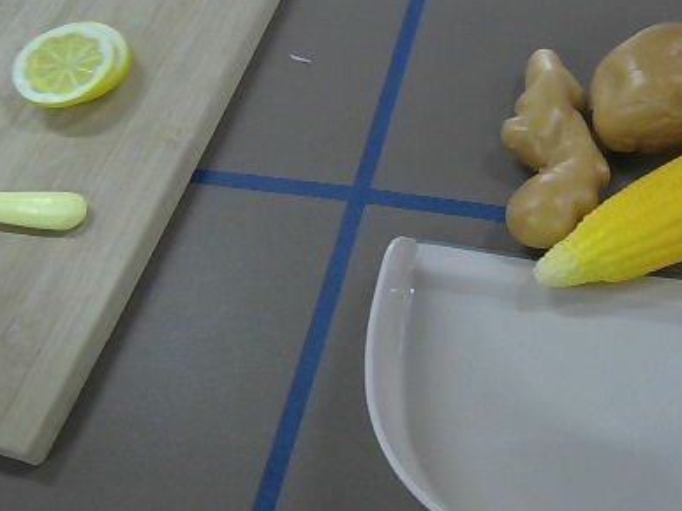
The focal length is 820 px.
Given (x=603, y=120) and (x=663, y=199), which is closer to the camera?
(x=663, y=199)

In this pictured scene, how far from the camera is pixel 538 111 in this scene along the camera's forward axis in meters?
0.429

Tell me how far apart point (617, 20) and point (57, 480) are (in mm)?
399

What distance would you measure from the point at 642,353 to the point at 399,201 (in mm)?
150

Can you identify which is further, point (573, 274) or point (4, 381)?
point (4, 381)

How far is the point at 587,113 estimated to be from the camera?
0.441 meters

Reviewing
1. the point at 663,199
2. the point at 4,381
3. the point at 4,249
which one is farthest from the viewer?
the point at 4,249

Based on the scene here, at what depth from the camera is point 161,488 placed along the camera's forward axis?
379 millimetres

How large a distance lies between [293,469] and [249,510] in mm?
26

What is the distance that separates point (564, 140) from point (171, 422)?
24.1 cm

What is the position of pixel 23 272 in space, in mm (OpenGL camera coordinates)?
(-160, -9, -433)

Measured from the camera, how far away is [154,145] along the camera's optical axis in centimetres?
46.5

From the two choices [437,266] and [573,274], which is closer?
[573,274]

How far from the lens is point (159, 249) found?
44.9 centimetres

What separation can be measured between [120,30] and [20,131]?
0.289 feet

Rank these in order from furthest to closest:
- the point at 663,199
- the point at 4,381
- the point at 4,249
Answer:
the point at 4,249 > the point at 4,381 > the point at 663,199

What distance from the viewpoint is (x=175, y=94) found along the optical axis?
483mm

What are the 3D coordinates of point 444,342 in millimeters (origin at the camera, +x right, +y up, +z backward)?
(50, -42, -392)

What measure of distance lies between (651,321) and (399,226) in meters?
0.138

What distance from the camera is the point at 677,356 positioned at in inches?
14.52

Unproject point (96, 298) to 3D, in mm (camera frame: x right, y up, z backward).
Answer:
(-120, -22, -418)

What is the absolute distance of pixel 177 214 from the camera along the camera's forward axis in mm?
460

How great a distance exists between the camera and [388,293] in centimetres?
39.8
